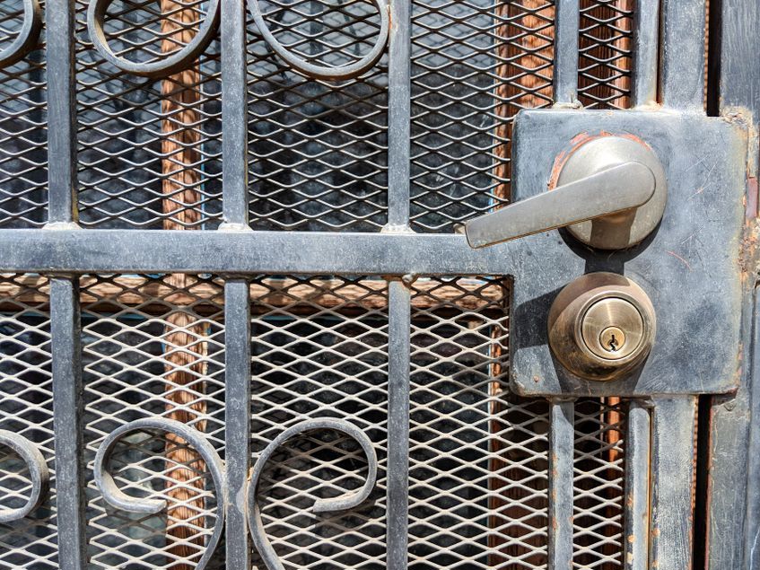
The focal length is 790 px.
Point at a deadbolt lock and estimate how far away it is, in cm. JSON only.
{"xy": [601, 326], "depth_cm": 45.4}
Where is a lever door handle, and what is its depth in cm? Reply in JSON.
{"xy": [588, 199], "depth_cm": 43.7}
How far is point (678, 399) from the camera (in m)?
0.48
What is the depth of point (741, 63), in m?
0.49
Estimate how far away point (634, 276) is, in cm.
47.4
